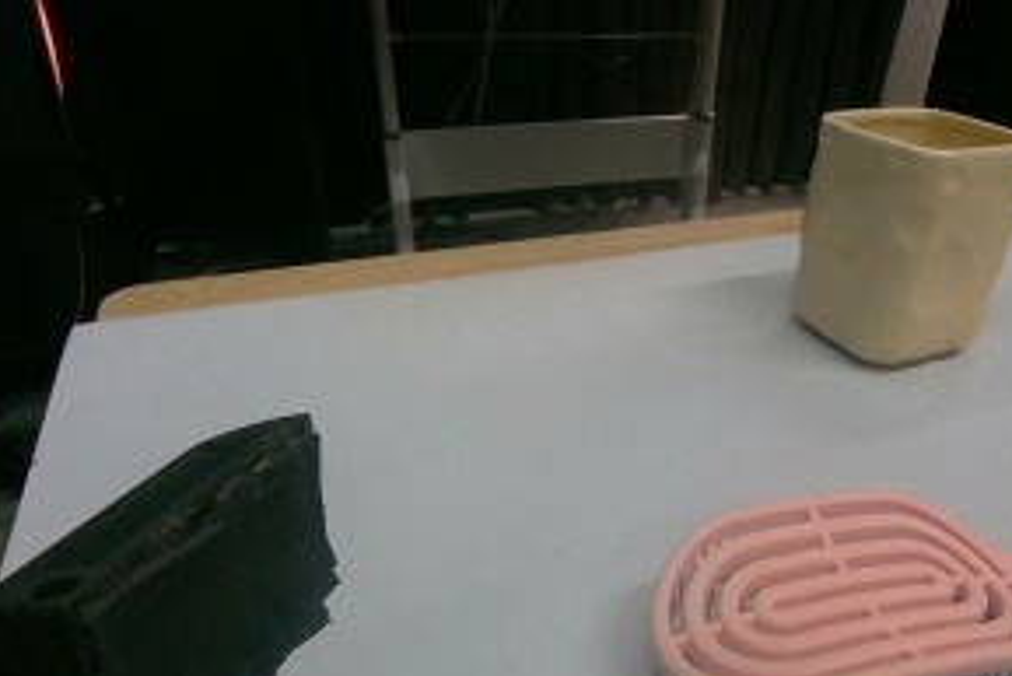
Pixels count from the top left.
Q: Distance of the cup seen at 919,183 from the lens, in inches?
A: approximately 13.3 inches
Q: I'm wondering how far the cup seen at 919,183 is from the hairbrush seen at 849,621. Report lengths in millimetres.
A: approximately 216 millimetres
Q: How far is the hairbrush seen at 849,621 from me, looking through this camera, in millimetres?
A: approximately 211 millimetres
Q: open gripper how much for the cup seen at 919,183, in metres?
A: approximately 0.097 metres
